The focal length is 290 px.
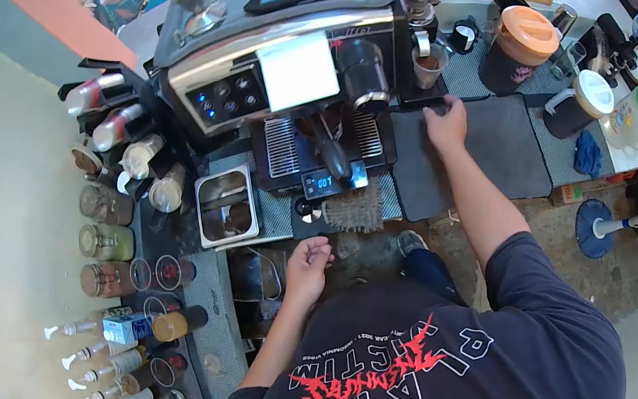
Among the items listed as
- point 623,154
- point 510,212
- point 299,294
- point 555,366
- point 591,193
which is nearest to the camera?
point 555,366

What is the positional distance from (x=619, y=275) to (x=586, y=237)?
486mm

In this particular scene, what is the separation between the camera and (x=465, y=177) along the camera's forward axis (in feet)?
1.621

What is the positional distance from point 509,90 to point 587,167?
0.333 metres

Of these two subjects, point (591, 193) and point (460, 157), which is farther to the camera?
point (591, 193)

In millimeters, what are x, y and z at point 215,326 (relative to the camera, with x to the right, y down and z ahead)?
(-308, 356, 740)

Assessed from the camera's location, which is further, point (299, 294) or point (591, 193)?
point (591, 193)

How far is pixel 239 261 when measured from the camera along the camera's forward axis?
1305 mm

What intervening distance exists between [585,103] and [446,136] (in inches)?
15.50

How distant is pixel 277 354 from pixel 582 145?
3.167ft

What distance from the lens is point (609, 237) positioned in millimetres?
1189

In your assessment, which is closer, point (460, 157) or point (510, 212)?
point (510, 212)

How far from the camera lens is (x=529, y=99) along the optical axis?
0.661m

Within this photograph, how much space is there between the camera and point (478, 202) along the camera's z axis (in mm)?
465

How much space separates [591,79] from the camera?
0.414 meters

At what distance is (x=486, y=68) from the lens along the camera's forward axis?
0.667 metres

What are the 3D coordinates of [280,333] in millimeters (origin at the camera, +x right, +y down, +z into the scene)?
(-74, 238, 482)

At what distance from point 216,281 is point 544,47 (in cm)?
103.8

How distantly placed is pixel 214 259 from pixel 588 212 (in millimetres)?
2071

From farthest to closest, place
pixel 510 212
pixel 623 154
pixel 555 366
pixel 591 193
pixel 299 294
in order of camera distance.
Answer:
pixel 591 193
pixel 623 154
pixel 299 294
pixel 510 212
pixel 555 366

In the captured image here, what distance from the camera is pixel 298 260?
1.794ft

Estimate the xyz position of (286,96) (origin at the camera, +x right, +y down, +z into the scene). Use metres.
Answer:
(-0.037, -0.109, 0.297)

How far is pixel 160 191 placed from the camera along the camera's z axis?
2.248 ft
